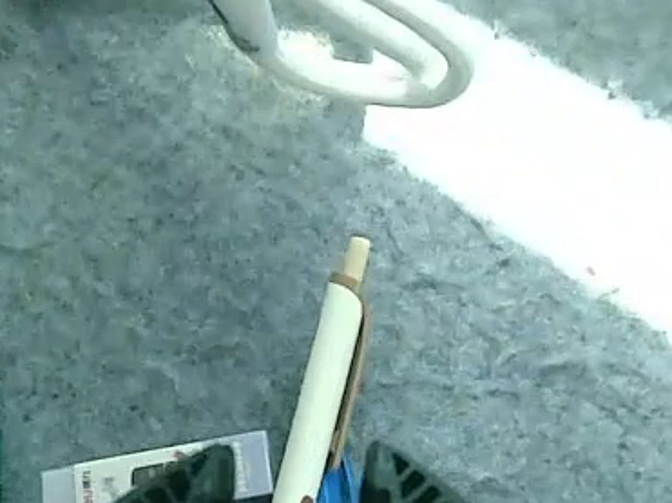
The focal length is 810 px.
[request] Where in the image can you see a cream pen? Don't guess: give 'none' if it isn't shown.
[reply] (326, 342)
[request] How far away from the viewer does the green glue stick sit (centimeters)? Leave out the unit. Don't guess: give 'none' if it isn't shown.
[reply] none
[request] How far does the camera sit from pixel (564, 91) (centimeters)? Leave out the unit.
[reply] 25.4
